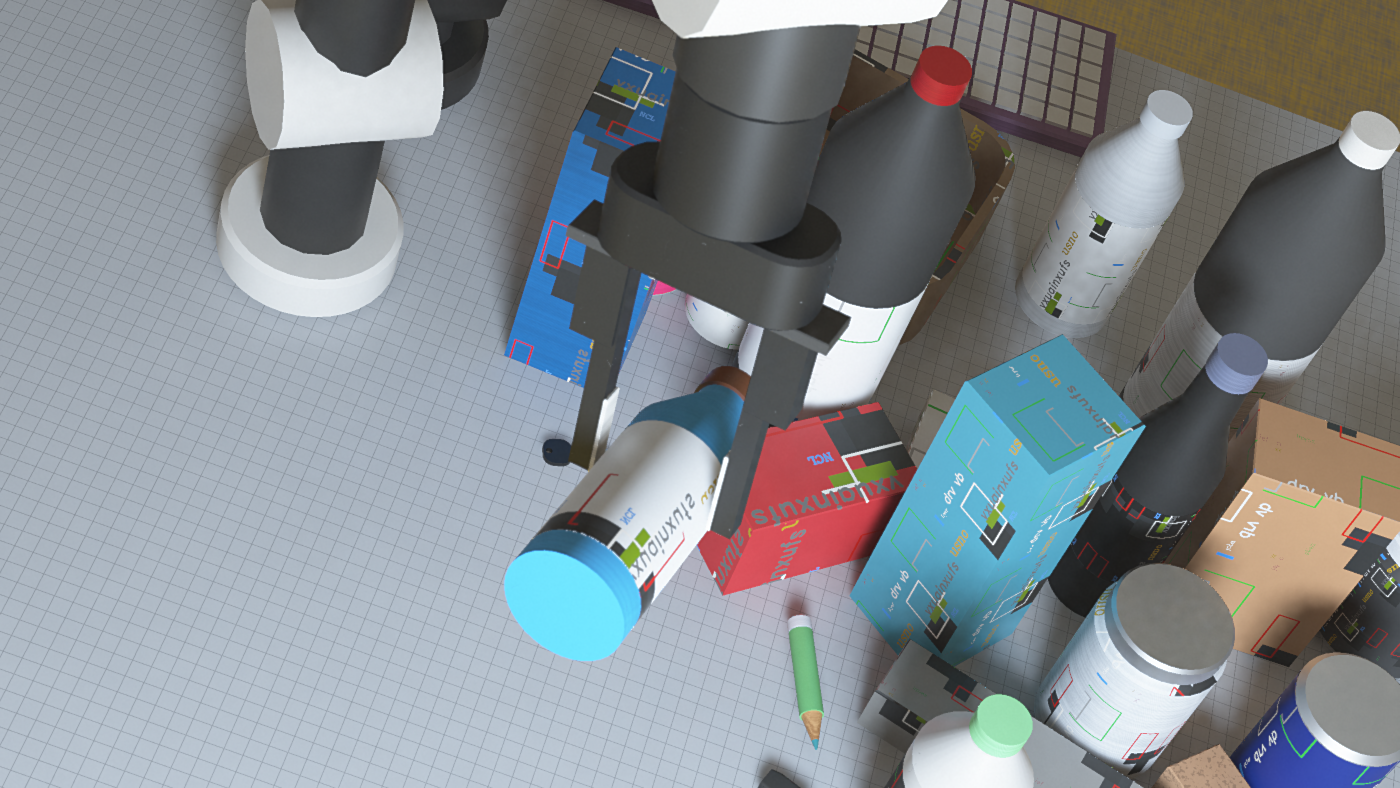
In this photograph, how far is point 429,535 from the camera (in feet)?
4.90

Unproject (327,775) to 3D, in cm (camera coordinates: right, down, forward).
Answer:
(-20.1, 20.6, 138.3)

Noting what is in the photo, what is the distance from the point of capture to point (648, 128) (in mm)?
1448

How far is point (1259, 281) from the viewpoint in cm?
149.5

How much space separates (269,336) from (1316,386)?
0.71m

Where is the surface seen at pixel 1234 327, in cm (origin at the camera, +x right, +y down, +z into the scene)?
(31.9, -4.0, 152.6)

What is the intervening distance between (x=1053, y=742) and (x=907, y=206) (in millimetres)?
321

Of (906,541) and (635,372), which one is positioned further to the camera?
(635,372)

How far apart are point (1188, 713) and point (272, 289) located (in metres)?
0.60

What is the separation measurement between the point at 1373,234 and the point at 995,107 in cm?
40.4

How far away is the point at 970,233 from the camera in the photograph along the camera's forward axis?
166.6cm

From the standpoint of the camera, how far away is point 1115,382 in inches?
67.18

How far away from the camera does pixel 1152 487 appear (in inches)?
58.22

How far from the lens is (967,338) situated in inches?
66.81

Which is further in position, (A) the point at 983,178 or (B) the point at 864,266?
(A) the point at 983,178

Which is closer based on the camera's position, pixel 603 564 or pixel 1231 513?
pixel 603 564

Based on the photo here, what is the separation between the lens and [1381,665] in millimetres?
1592
